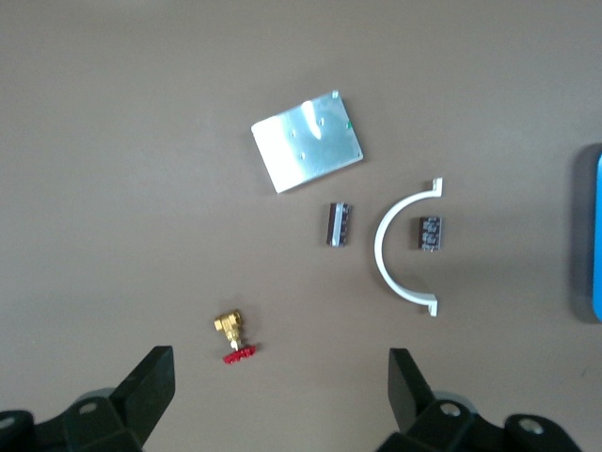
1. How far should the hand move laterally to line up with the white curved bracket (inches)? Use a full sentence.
Seen from the wrist camera, the white curved bracket is offset from the fingertips by 7.5 inches to the right.
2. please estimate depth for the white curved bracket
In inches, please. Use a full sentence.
In this image, the depth of the white curved bracket is roughly 20.9 inches.
